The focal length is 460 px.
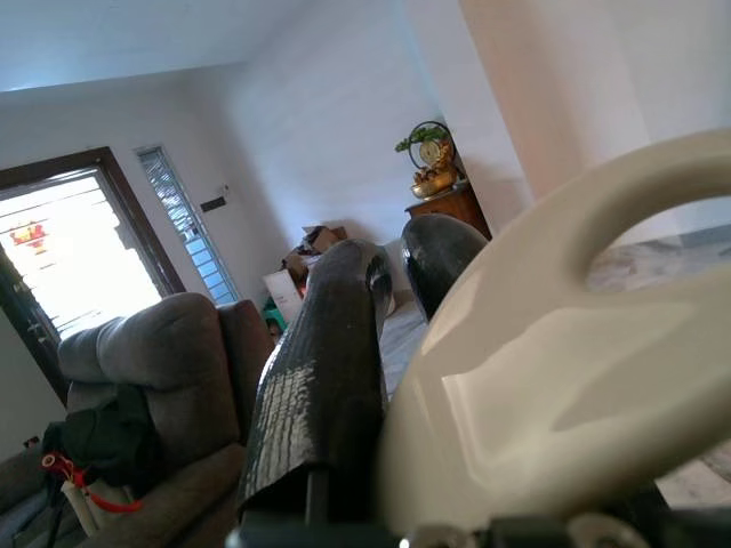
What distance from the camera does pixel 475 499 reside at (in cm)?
7.1

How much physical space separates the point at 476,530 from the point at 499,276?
52 mm

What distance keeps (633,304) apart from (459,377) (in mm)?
32

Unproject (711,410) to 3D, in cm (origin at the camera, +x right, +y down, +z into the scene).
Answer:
(4.6, 1.9, 6.1)

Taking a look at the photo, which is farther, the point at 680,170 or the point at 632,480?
the point at 680,170

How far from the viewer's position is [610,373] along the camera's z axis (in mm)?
69

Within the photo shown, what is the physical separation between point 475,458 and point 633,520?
0.90 inches

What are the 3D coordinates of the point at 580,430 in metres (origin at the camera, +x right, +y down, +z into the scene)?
(0.031, 0.024, 0.067)

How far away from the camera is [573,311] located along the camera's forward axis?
0.08 meters

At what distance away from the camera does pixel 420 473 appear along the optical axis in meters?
0.08

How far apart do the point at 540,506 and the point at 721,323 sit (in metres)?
0.04

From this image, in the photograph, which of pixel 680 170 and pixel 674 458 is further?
pixel 680 170

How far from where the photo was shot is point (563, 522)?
0.06 metres

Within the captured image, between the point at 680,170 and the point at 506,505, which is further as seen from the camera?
the point at 680,170

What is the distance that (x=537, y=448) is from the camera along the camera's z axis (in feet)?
0.23

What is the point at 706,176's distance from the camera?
108 millimetres

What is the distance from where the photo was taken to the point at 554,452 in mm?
67

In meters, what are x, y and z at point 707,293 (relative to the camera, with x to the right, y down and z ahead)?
(0.052, 0.004, 0.069)

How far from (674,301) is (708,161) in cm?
5.5

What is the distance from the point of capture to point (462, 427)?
80mm

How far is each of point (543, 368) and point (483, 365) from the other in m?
0.01
